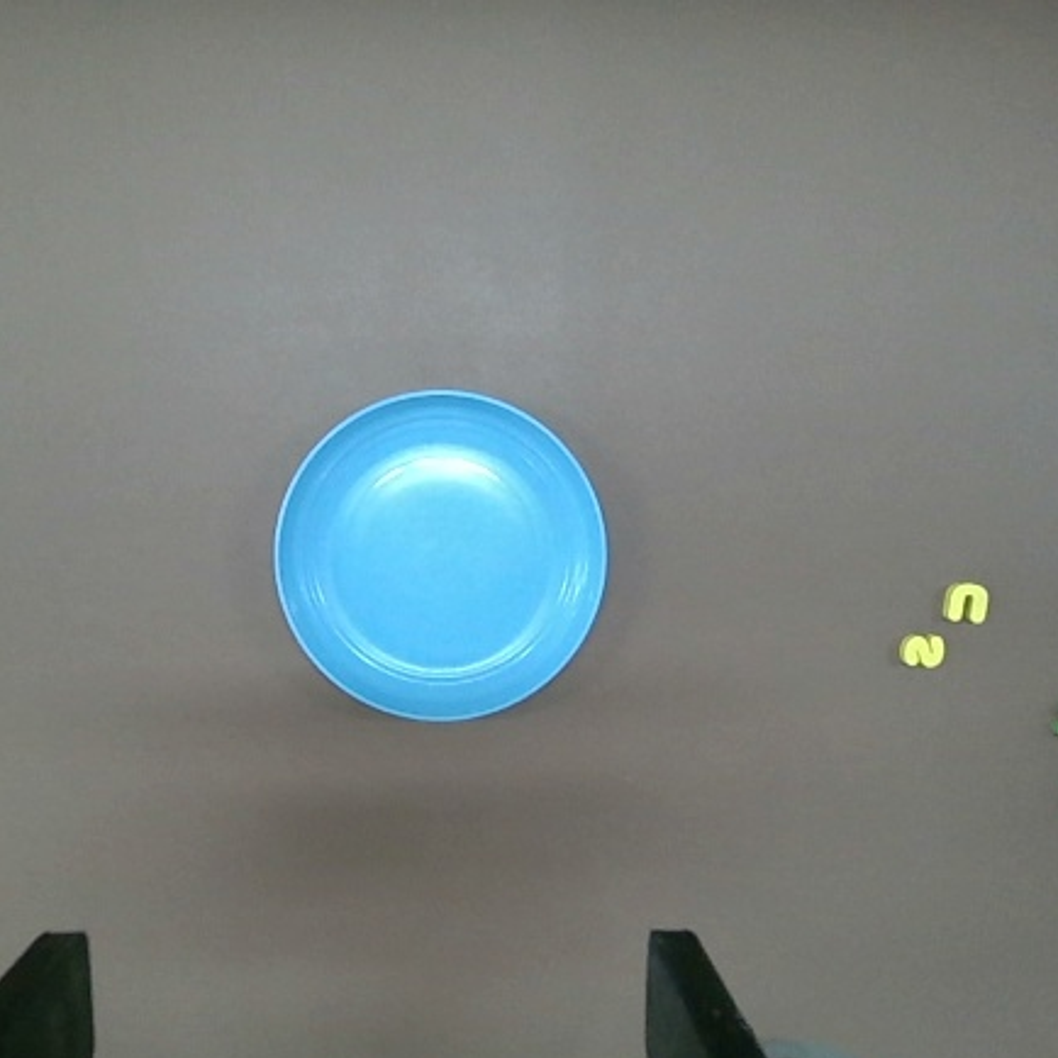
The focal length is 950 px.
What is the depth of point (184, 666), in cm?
59.7
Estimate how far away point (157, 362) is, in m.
0.573
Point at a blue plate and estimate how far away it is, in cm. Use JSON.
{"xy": [437, 547], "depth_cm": 58.0}
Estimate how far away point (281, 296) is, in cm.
56.7
